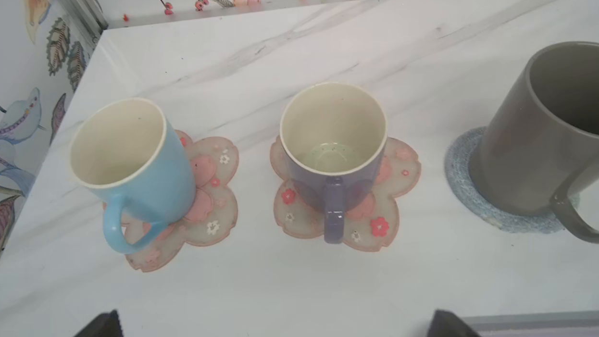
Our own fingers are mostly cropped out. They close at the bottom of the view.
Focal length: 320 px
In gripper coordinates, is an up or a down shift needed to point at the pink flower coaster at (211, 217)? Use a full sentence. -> In the tool frame, the vertical direction toward the pink flower coaster at (211, 217) is down.
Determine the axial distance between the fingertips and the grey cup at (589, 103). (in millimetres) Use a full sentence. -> Along where the gripper points, the separation between its tips and the grey cup at (589, 103) is 170 mm.
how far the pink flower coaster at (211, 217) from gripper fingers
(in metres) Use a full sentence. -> The pink flower coaster at (211, 217) sits 0.245 m from the gripper's fingertips.
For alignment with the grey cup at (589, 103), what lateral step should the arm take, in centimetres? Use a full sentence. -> Measured sideways from the fingers, the position of the grey cup at (589, 103) is 23.7 cm to the right.
